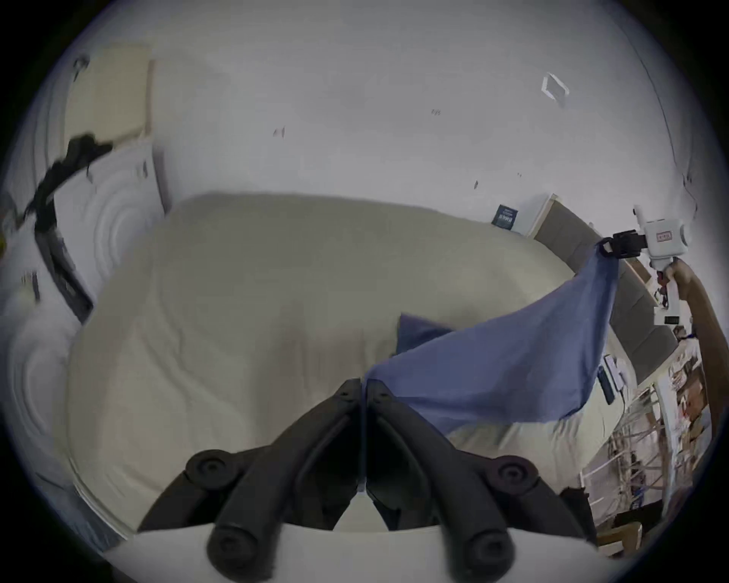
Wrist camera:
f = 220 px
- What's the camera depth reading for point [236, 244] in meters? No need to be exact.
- around 0.54 metres
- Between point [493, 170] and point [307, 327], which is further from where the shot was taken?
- point [493, 170]
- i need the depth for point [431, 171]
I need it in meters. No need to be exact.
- around 0.89 metres
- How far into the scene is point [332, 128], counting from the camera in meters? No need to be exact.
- around 0.71 metres
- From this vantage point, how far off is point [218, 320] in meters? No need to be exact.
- around 0.36 metres
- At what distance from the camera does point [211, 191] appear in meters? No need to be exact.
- around 0.80 metres
